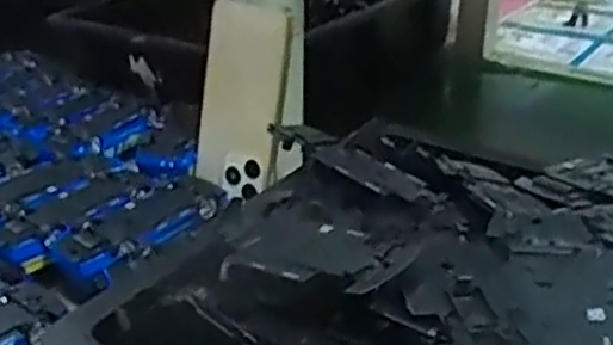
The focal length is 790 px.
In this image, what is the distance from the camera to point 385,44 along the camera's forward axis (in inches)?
38.00

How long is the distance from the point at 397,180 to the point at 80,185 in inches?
10.75

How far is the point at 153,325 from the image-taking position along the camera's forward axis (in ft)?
1.15

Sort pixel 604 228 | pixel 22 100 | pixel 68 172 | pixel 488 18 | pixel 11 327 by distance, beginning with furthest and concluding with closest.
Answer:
pixel 488 18 > pixel 22 100 > pixel 68 172 > pixel 11 327 > pixel 604 228

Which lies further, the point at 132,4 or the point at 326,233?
the point at 132,4

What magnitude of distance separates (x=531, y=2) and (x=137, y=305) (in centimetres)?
103.5

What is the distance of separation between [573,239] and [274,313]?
13.9 centimetres

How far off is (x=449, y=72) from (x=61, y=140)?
21.72 inches

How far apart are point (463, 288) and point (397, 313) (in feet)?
0.10

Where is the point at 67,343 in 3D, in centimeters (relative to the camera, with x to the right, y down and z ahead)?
(-10.9, 7.8, 35.3)

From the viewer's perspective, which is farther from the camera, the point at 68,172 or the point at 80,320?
the point at 68,172

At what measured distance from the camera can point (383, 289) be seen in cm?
31.8

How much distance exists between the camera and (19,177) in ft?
2.05

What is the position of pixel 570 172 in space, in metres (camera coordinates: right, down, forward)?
(0.160, 0.000, 0.478)

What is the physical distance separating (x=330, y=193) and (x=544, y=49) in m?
0.71

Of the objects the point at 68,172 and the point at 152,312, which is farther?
the point at 68,172

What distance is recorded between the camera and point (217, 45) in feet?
2.10

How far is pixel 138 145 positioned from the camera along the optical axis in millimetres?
704

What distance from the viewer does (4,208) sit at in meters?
0.56

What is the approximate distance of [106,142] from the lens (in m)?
0.68

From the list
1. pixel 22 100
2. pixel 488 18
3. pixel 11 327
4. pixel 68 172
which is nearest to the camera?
pixel 11 327

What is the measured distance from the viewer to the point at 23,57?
88.2 cm

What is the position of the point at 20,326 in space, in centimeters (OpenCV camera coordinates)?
(-16.4, 8.8, 44.5)
